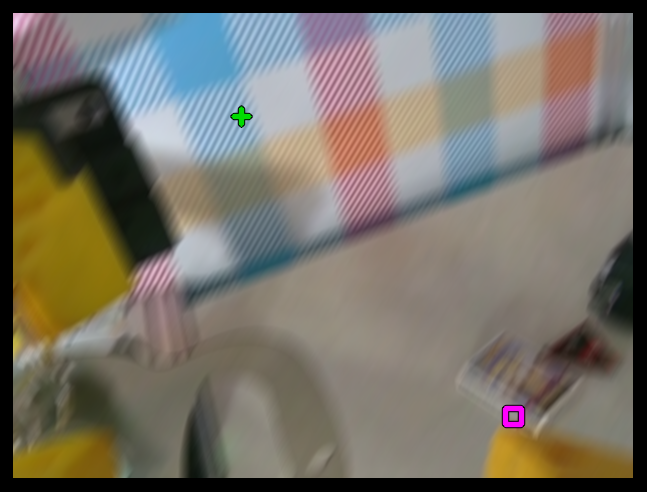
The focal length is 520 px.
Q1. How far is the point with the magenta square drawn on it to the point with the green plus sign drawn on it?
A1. 0.465 m

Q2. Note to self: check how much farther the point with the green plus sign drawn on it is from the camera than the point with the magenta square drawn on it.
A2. 0.202 m

